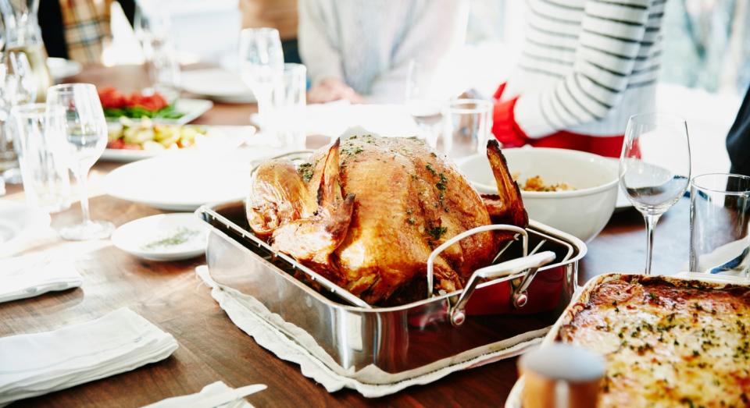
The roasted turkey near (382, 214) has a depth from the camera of 1.2 meters.
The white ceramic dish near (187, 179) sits 1.8 meters from the camera.
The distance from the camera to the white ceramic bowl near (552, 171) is 1.6 meters.
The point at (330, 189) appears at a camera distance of 1.2 meters.
